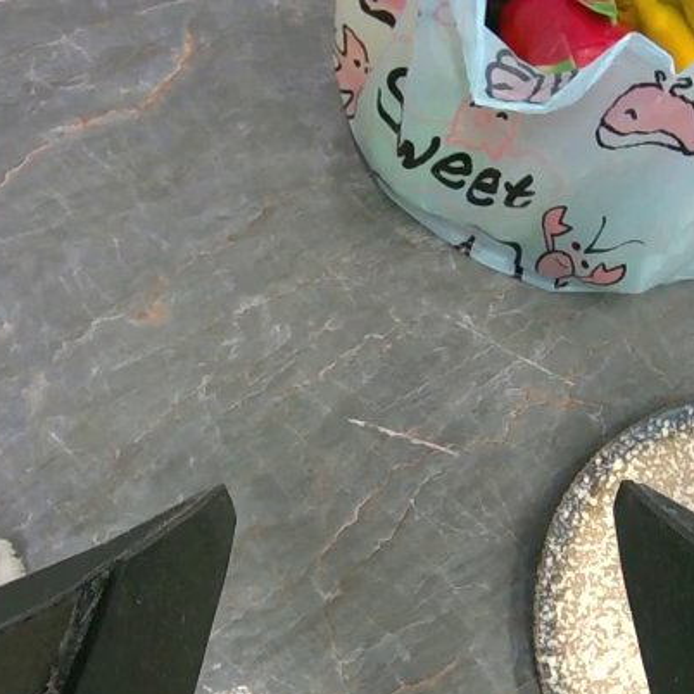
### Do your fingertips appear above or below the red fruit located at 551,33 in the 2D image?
The fingertips appear below the red fruit located at 551,33 in the 2D image.

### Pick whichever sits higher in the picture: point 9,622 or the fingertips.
The fingertips are higher in the picture.

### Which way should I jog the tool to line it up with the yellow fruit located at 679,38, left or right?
Right!

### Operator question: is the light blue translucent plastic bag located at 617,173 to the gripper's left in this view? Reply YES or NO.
NO

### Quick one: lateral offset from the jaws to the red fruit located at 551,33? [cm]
Probably 7.6 centimeters to the right.

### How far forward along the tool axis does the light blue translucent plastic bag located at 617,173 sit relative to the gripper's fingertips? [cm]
About 21.7 centimeters along the axis.

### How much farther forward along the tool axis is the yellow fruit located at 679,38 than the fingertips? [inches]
16.1 inches ahead.

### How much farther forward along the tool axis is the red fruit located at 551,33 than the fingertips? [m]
That'd be 0.356 meters.

